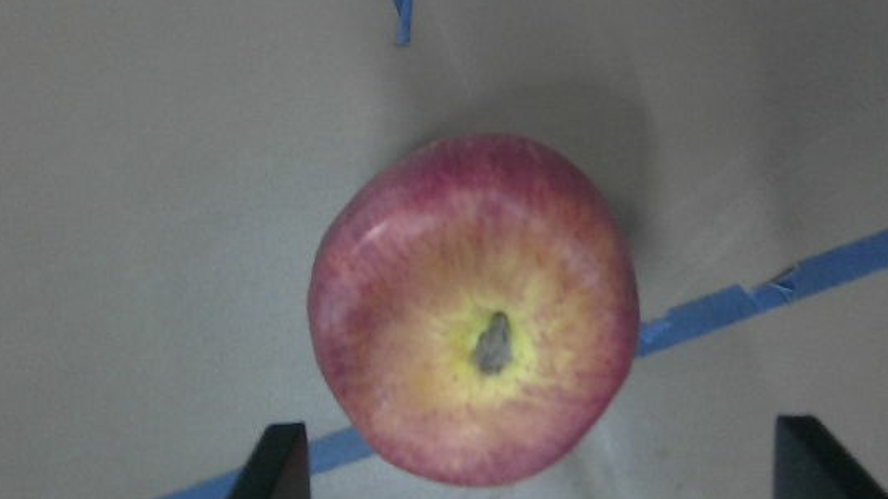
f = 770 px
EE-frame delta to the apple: 1.3 cm to the left / 2.9 cm up / 1.0 cm back
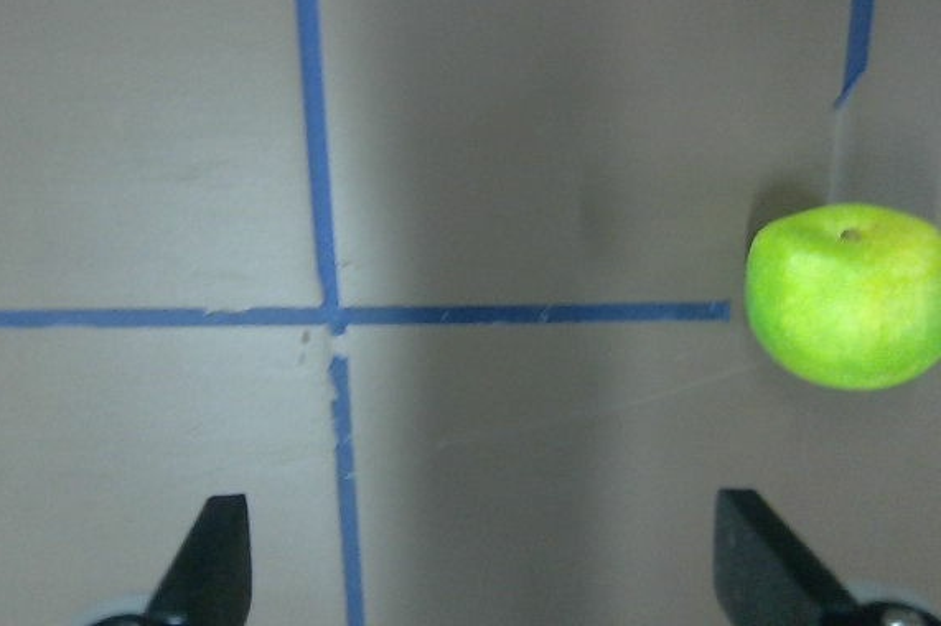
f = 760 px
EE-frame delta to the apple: 15.6 cm to the right / 2.4 cm up / 14.8 cm forward
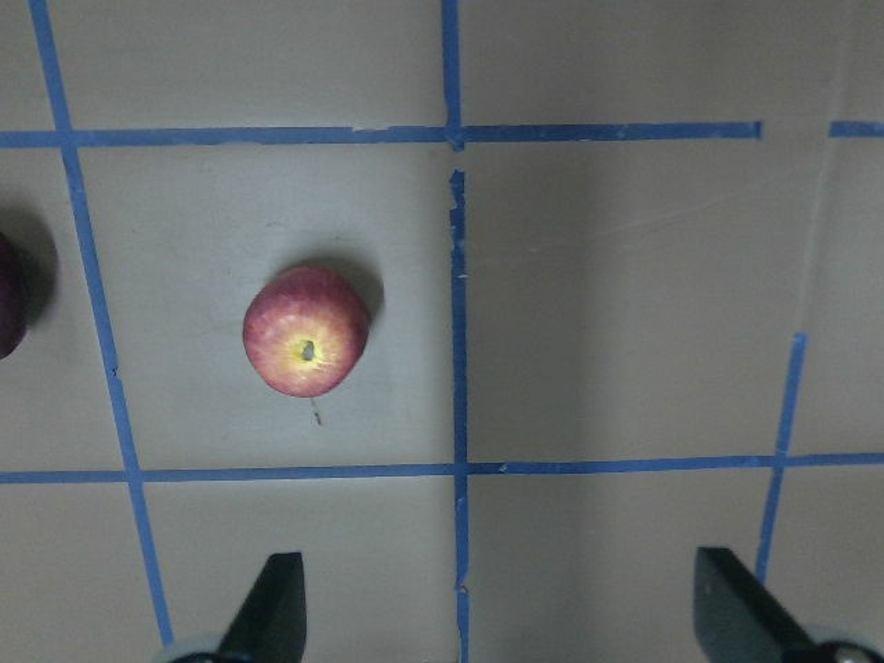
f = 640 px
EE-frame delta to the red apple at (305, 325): 9.4 cm to the left / 3.9 cm up / 21.3 cm forward
